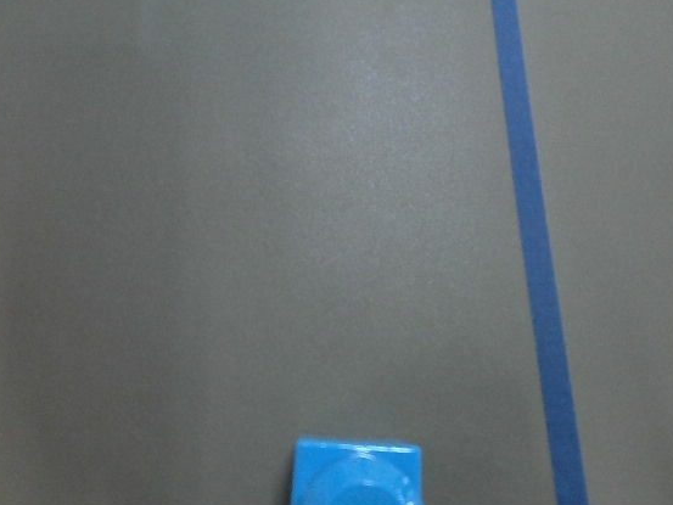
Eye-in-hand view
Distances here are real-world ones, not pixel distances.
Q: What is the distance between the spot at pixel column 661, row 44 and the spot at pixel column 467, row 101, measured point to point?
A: 85 mm
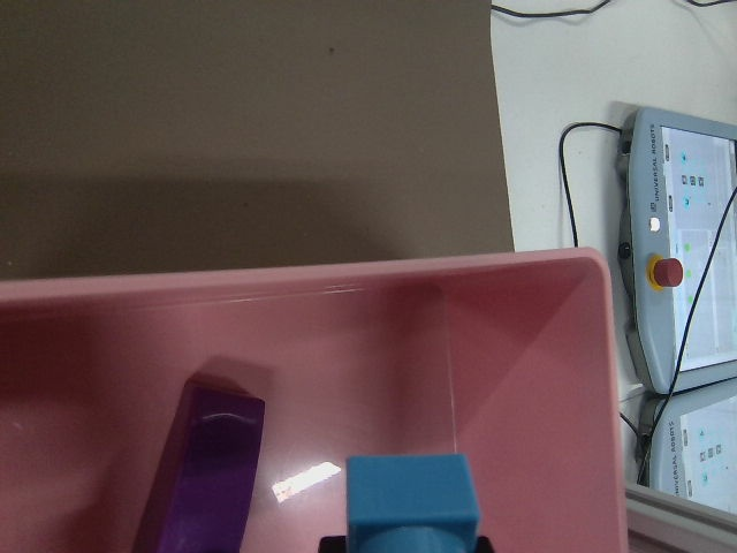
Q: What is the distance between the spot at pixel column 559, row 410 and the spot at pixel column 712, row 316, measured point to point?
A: 472 mm
